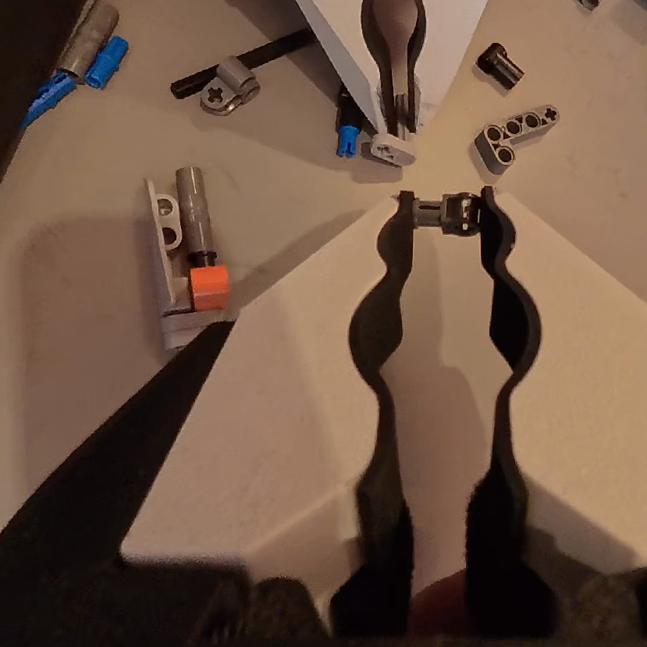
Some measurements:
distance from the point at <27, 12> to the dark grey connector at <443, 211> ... 4.6 inches.
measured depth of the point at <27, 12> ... 6.6 inches.
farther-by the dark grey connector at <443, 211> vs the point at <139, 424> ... 2.1 inches.
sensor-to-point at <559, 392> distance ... 3.1 inches.
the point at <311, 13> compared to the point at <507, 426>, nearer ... The point at <507, 426>.
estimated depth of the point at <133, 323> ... 6.9 inches.
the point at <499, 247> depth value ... 4.5 inches.
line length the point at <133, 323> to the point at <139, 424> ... 3.7 inches.
